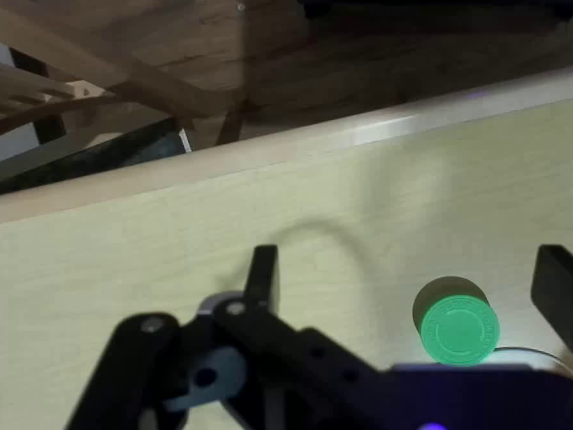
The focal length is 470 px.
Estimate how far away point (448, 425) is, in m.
0.072
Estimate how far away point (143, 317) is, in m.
0.108
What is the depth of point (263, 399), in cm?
10.0
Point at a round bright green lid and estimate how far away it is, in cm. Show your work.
Pixel: (459, 322)
Endpoints: (419, 330), (499, 330)
Size in the image = 499 − 419 = 80 px
Real size ≈ 6.8 cm
Depth = focal length × real size ÷ size in the image = 470 × 6.8 ÷ 80 = 40.0 cm
